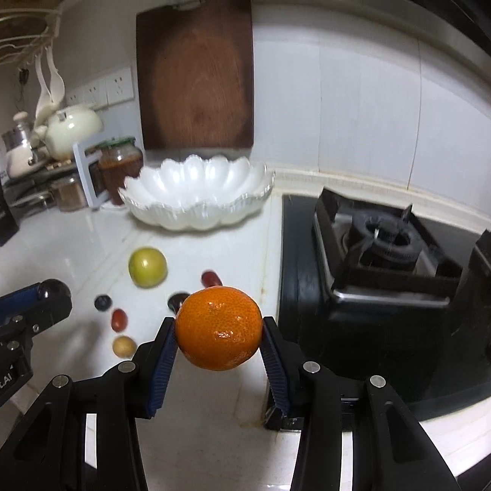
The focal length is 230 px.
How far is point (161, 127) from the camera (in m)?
0.472
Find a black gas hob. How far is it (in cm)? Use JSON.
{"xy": [415, 311], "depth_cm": 20.8}
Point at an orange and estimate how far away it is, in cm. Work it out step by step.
Position in the image: (218, 323)
Edges: (175, 328), (262, 328)
Size in pixels = 262 - 175 = 87 px
Physical size ≈ 4.0 cm
Distance = focal length * physical size / size in pixels = 230 * 4.0 / 87 = 10.6 cm
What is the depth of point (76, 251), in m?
0.356
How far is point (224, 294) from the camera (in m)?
0.111
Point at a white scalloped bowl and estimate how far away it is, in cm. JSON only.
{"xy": [195, 193], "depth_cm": 48.8}
